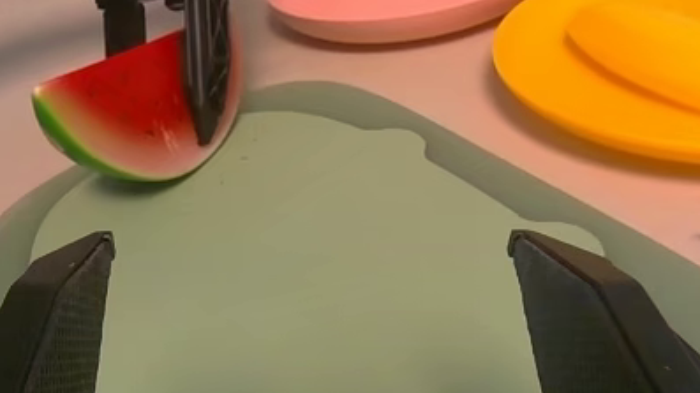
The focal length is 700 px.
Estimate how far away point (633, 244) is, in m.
0.242
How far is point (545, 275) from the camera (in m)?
0.115
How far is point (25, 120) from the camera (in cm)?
41.2
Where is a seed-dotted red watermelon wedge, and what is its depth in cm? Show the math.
Pixel: (117, 113)
Edge pixels: (125, 53), (173, 178)
Span in pixels = sqrt((173 - 125)**2 + (178 - 53)**2) = 134 px
Actual span ~ 6.1 cm
Depth = focal length * actual span / span in pixels = 700 * 6.1 / 134 = 31.9 cm
